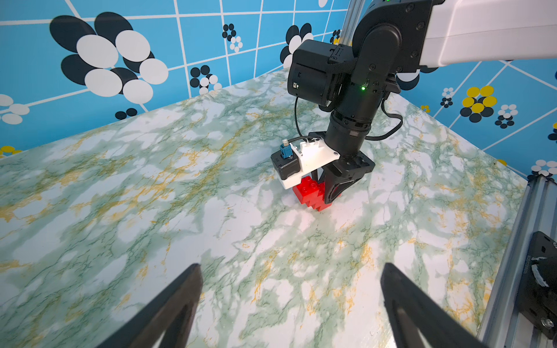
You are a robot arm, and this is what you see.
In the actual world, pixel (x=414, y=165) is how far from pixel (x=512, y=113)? Estimated: 30.7 cm.
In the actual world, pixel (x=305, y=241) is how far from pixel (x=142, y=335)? Estimated: 30.2 cm.
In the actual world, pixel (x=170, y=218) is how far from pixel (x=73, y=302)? Estimated: 13.7 cm.
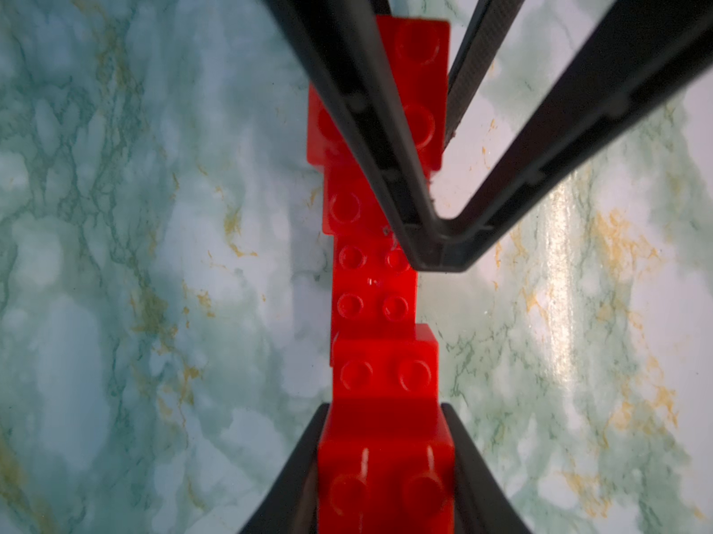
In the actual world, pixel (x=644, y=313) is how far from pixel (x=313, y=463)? Estimated: 16.8 cm.
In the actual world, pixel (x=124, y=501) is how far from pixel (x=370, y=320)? Estimated: 17.9 cm.
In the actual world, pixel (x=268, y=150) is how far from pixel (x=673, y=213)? Estimated: 19.8 cm.
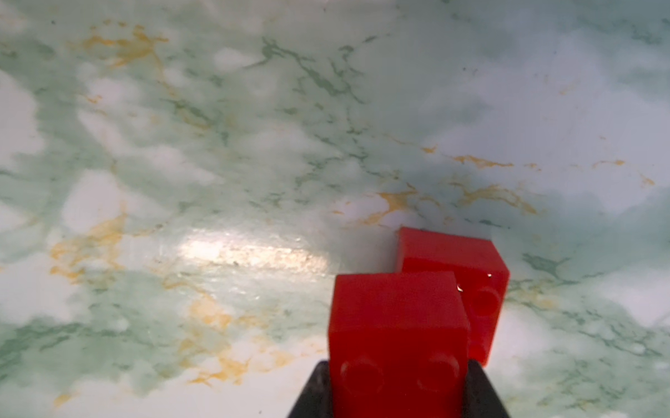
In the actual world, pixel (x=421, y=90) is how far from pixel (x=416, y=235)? Estimated: 4.3 cm.
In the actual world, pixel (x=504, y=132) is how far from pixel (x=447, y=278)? Estimated: 4.8 cm.
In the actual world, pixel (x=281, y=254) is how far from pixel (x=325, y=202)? Estimated: 2.3 cm.
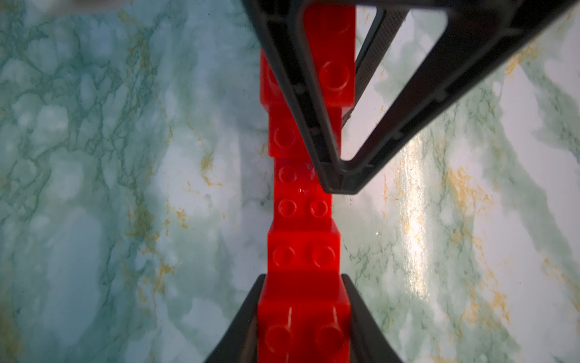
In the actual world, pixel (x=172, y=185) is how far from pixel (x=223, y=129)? Estimated: 5.1 cm.
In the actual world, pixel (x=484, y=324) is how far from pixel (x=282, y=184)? Estimated: 18.2 cm.
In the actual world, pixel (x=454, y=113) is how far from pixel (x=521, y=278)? Estimated: 12.4 cm.
